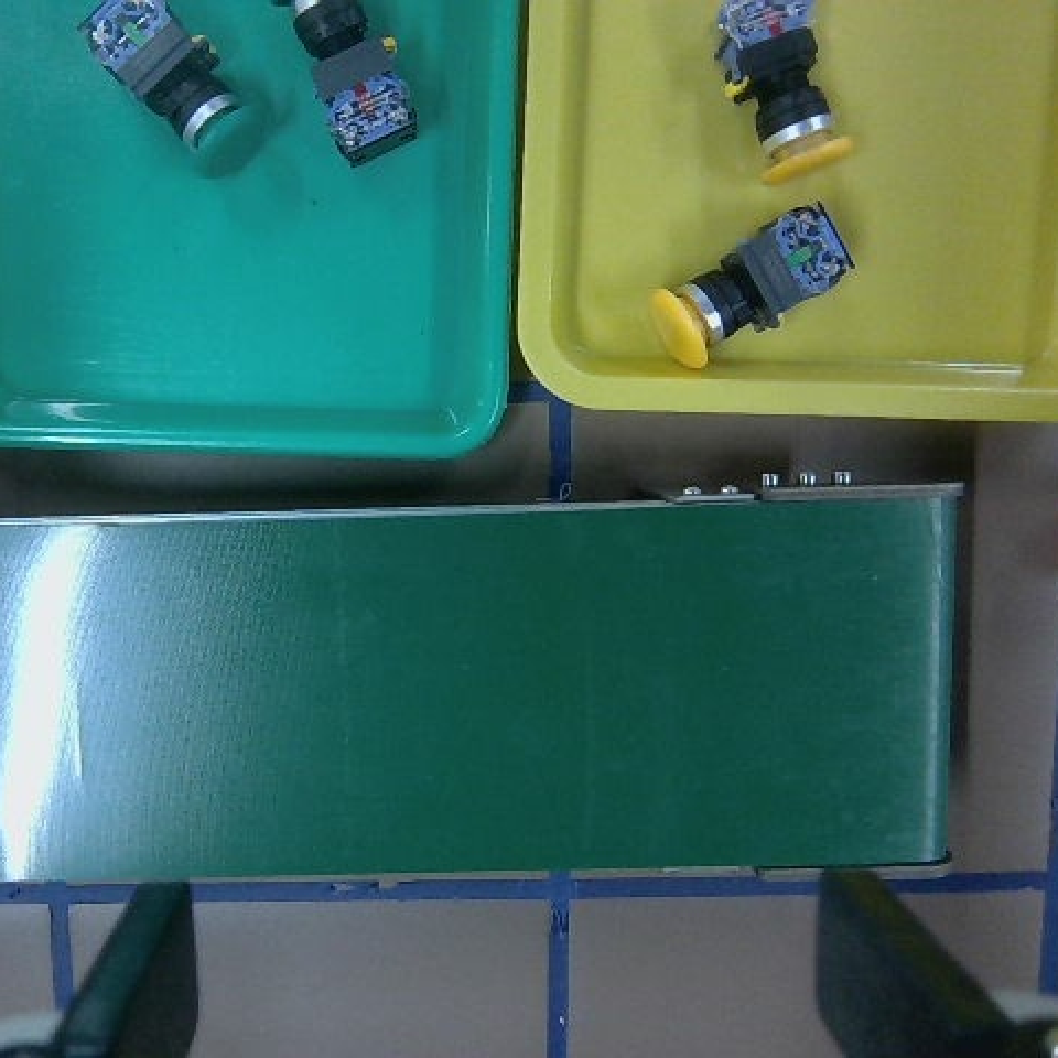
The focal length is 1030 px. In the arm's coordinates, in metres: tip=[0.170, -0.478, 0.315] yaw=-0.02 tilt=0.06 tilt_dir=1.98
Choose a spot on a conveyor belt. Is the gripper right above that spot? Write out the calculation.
Conveyor belt: at (331, 706)
Where the gripper would land: (471, 638)
Error right in the image: about -0.056 m
Error up in the image: about -0.026 m
Image right, in the arm's axes = (cos(yaw), sin(yaw)) = (cos(-0.02), sin(-0.02)) = (1.000, -0.020)
Image up, in the arm's axes = (-sin(yaw), cos(yaw)) = (0.020, 1.000)
Move = error right * image right + error up * image up = -0.056 * (1.000, -0.020) + (-0.026) * (0.020, 1.000) = (-0.057, -0.025) m
New position = tip + move = (0.170, -0.478) + (-0.057, -0.025) = (0.113, -0.503) m
Length of the move = sqrt((-0.057)^2 + (-0.025)^2) = 0.062 m
Lined up (within 0.02 m)? 0.062 >= 0.02, so no
